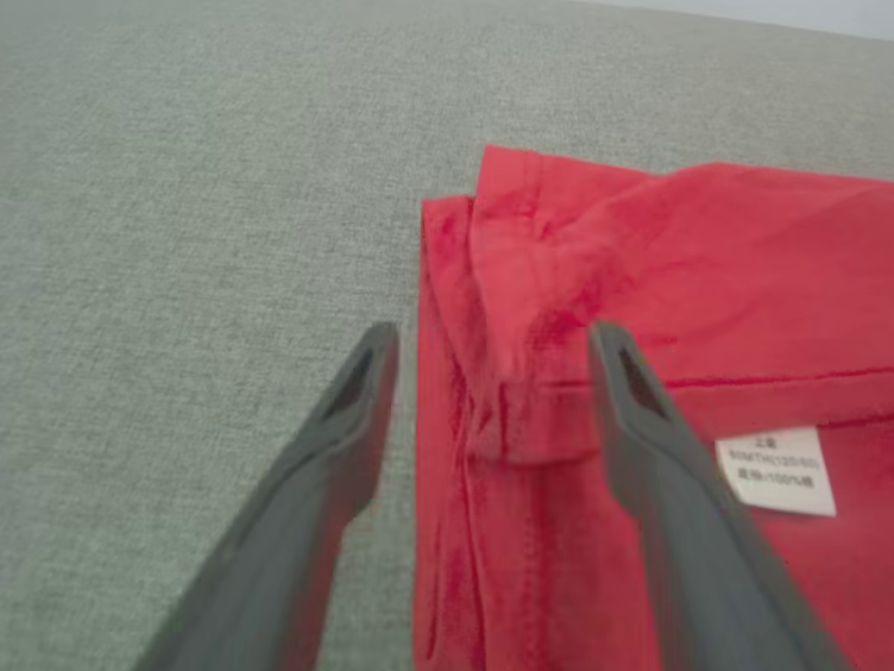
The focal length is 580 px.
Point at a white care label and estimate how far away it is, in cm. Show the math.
Position in the image: (768, 461)
Edge pixels: (767, 431), (780, 509)
Size in pixels = sqrt((780 - 767)^2 + (509 - 431)^2) = 79 px
Actual size ≈ 1.8 cm
Distance from the camera = focal length * actual size / size in pixels = 580 * 1.8 / 79 = 13.2 cm
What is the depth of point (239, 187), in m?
0.19
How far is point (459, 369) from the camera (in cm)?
14.3
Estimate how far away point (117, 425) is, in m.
0.14
